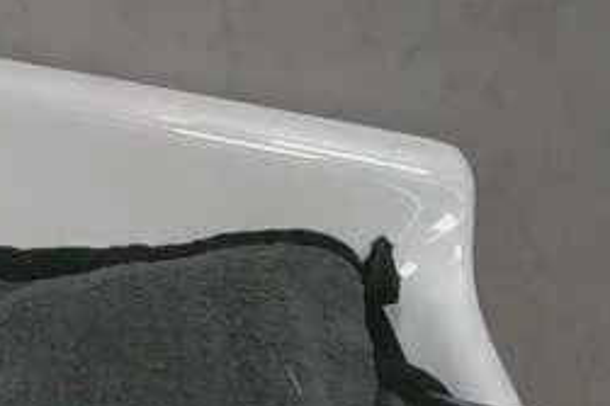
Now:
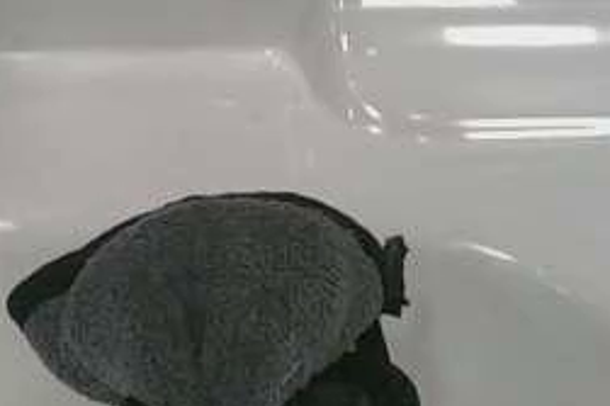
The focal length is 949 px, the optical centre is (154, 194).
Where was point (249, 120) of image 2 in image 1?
out of view
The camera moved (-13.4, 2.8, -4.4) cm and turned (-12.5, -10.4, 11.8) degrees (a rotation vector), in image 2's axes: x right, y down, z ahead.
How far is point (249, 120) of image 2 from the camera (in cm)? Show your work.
Match in image 1: out of view, so can't triangulate
Estimated depth: about 31.4 cm
